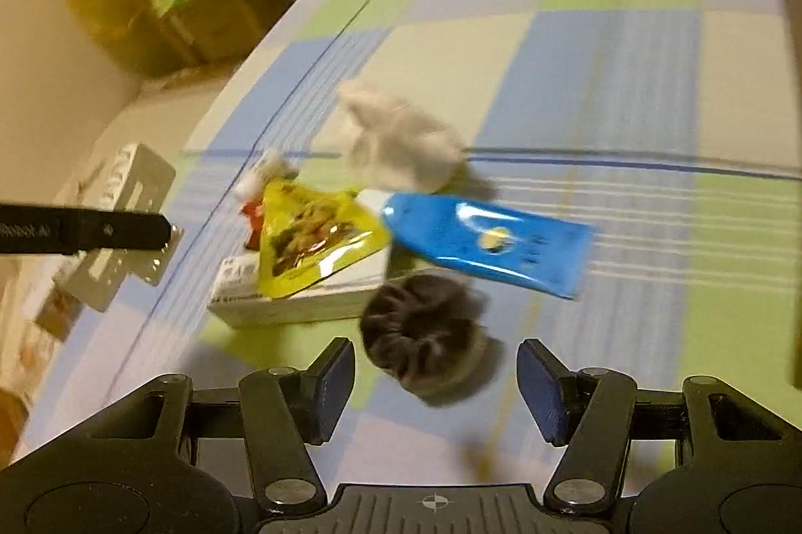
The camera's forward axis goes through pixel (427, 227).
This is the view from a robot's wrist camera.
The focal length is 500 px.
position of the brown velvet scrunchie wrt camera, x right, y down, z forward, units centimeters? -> (-0.5, 4.8, 22.5)
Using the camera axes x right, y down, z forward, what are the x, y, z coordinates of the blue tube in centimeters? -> (3.0, 0.5, 27.3)
